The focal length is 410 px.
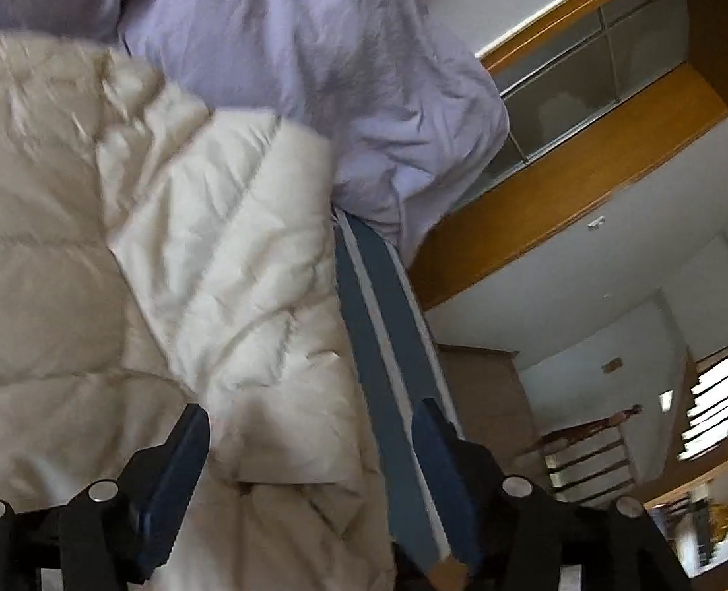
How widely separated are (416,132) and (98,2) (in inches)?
16.97

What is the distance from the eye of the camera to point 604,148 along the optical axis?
1363 millimetres

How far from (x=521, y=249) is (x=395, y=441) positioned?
4.119 ft

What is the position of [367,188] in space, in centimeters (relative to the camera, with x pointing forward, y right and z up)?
(56.8, 0.8, 15.3)

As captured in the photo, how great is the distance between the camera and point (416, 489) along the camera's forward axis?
43.9 cm

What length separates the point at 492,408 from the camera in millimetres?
2739

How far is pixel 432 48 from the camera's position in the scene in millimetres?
471

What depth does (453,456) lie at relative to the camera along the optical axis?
89mm

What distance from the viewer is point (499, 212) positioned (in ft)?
5.154

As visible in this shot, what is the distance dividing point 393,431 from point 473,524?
39.8 cm

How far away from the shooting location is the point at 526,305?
85.17 inches

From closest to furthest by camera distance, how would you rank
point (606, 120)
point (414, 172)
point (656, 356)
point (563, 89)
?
point (414, 172)
point (563, 89)
point (606, 120)
point (656, 356)

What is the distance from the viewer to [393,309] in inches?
23.38

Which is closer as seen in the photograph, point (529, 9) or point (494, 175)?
point (529, 9)

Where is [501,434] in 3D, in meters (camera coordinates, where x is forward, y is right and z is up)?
(2.679, 1.009, -0.976)

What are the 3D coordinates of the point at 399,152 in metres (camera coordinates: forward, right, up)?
(0.561, 0.055, 0.205)

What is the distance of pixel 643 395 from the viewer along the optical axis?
3190 millimetres

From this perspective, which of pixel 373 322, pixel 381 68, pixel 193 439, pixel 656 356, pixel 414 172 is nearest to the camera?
pixel 193 439

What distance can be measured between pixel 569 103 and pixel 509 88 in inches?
13.72

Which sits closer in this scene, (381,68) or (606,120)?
(381,68)

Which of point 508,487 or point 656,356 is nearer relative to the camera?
point 508,487

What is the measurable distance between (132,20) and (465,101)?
46.2 centimetres

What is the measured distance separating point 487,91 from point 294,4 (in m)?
0.361
